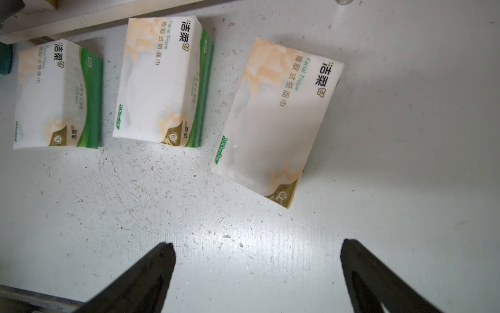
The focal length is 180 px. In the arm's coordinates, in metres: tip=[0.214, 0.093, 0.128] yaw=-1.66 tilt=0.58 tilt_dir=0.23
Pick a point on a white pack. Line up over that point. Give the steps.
White pack: at (289, 79)
Spot straight below the gripper: (273, 206)
Offset right in the image ≈ 0.020 m
Offset up in the image ≈ 0.121 m
Image right, in the arm's axes = (cos(yaw), sin(yaw)) = (cos(-1.66), sin(-1.66)) = (-0.089, -0.996)
Image up, in the arm's axes = (-sin(yaw), cos(yaw)) = (0.996, -0.089)
Move = offset right * image right + offset up * image up = 0.020 * (-0.089, -0.996) + 0.121 * (0.996, -0.089) = (0.119, -0.031) m
Target = tip + move = (0.214, 0.093) + (0.119, -0.031) = (0.333, 0.062) m
Distance to move = sqrt(0.119^2 + (-0.031)^2) = 0.123 m
Already lined up (within 0.02 m)? 0.123 >= 0.02, so no
